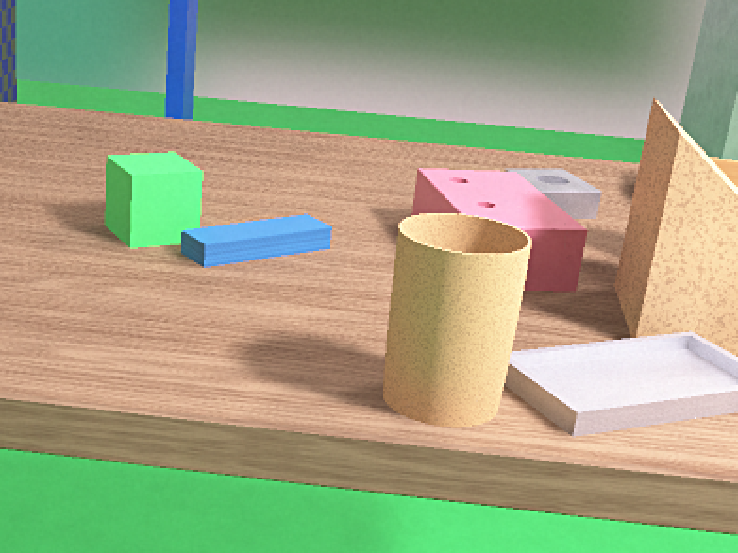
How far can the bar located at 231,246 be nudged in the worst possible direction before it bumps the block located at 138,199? About 14 millimetres.
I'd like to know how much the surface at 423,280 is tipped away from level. About 90 deg.
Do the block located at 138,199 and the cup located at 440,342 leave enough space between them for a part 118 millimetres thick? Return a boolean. True
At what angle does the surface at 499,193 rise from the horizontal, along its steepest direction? About 0 deg.
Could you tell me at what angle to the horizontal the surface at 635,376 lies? About 0 deg.
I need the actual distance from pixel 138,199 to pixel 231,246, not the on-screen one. About 66 millimetres.
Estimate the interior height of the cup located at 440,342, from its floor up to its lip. About 78 millimetres.
